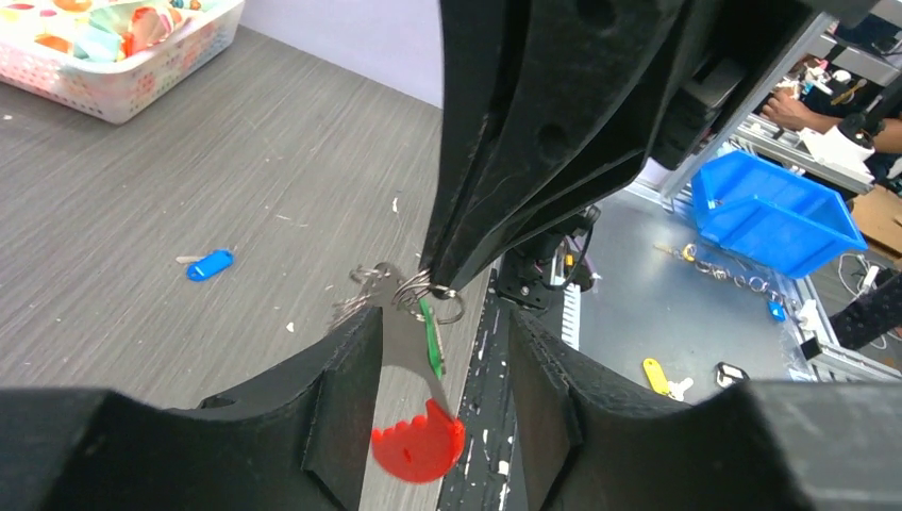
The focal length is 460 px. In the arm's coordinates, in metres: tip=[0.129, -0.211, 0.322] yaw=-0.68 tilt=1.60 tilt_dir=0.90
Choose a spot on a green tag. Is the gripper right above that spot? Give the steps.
Green tag: pixel (436, 359)
Going straight down, the gripper lands at: (443, 313)
Gap right in the image ≈ 0.004 m
Gap up in the image ≈ -0.003 m
Image right, in the arm's axes = (cos(yaw), sin(yaw)) = (cos(-0.68), sin(-0.68)) = (0.778, -0.629)
Image up, in the arm's axes = (-sin(yaw), cos(yaw)) = (0.629, 0.778)
Move = gap right · image right + gap up · image up = 0.004 · (0.778, -0.629) + (-0.003) · (0.629, 0.778) = (0.001, -0.005) m
Goal = tip + move = (0.129, -0.211) + (0.001, -0.005) = (0.130, -0.216) m
Length of the move = √(0.001² + (-0.005)²) = 0.005 m
Lined up (within 0.02 m)? 0.005 < 0.02, so yes
